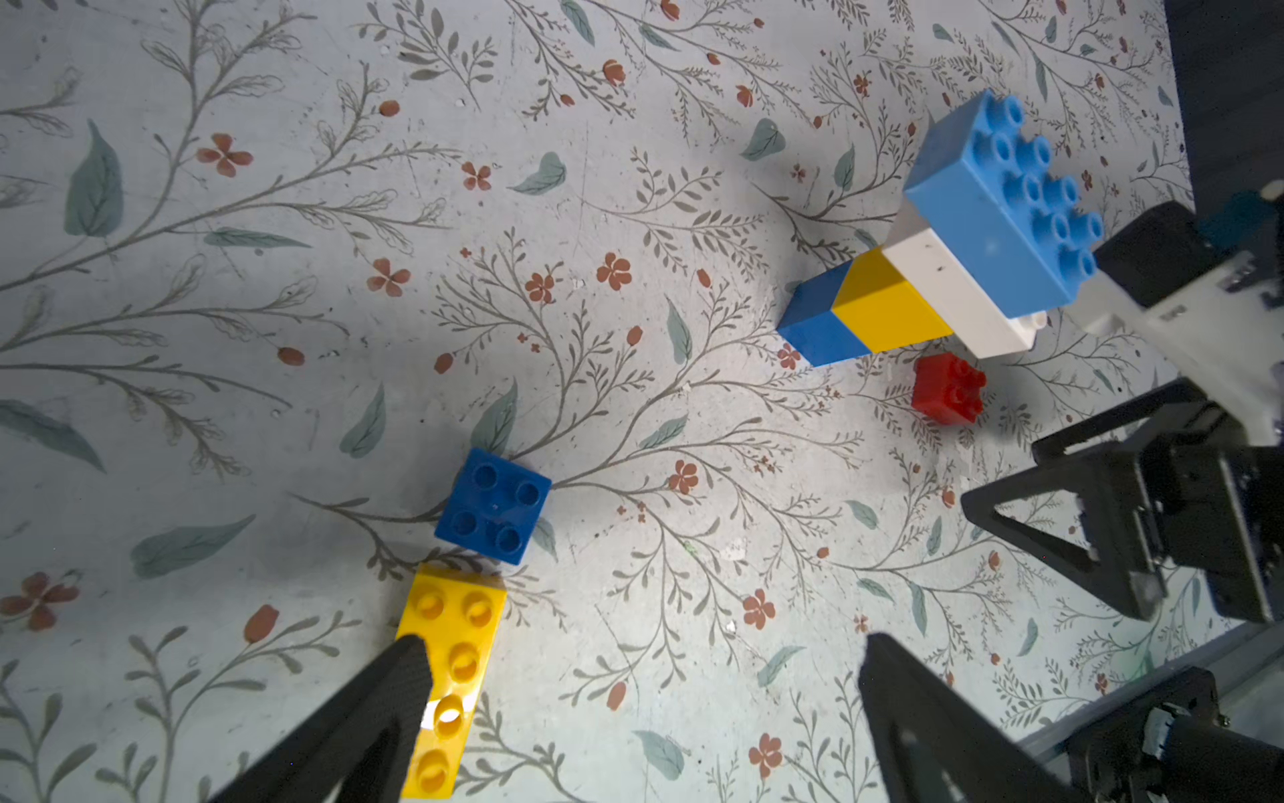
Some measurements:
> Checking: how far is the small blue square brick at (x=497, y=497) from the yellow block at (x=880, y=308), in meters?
Estimated: 0.170 m.
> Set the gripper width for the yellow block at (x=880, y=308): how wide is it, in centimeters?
Around 4.0 cm across.
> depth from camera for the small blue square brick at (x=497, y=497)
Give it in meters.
Around 0.163 m.
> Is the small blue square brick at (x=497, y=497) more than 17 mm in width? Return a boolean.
true
